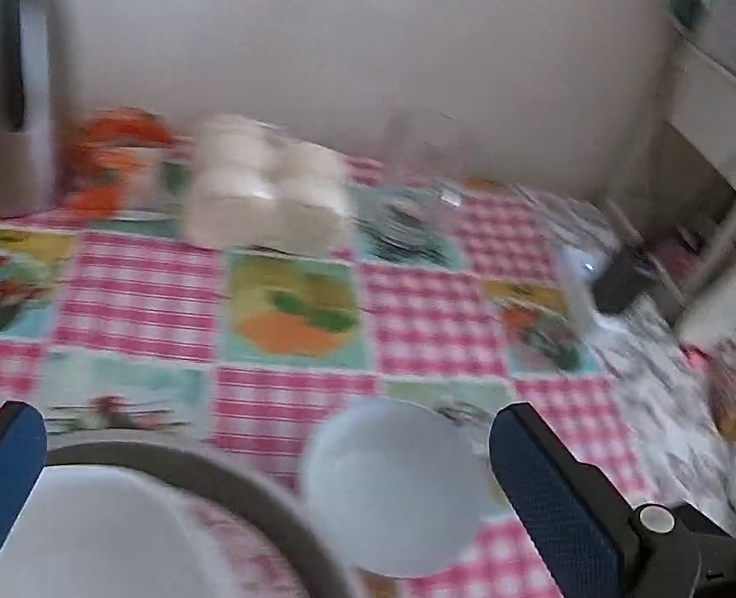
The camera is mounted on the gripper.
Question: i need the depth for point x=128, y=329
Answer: 35.7 cm

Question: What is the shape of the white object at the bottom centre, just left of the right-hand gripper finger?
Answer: It has a round shape.

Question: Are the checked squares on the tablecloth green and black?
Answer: No, the checked squares on the tablecloth are pink and white.

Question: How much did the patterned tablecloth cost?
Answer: The photo cannot show this.

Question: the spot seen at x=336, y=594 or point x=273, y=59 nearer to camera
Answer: The spot seen at x=336, y=594

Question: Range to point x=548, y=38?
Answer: 57.1 cm

